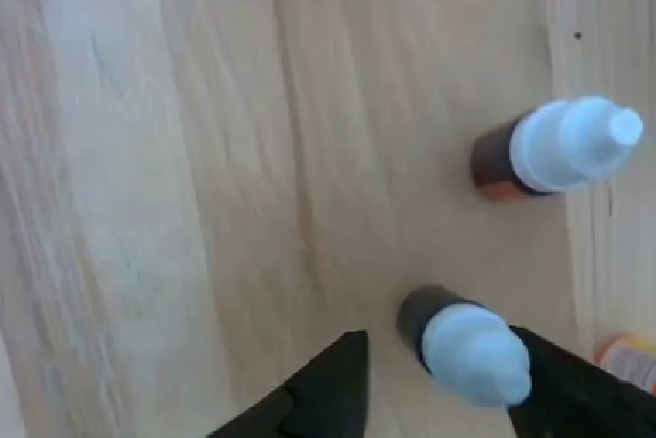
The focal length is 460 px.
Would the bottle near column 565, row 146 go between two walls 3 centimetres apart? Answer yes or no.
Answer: Yes.
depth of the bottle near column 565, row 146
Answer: ~8.0 centimetres.
